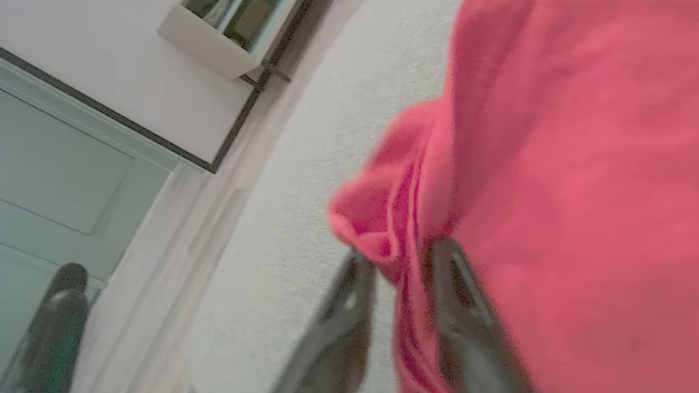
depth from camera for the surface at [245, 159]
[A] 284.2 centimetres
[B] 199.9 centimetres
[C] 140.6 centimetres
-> B
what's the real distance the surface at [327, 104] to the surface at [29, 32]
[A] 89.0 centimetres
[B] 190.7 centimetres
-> B
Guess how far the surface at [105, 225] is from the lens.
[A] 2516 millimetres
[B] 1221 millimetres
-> A
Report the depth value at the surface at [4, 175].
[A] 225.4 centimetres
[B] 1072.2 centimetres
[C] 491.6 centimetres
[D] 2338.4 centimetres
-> A
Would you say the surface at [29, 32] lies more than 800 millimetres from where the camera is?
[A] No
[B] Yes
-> B
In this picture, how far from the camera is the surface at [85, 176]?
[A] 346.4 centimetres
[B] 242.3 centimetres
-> B
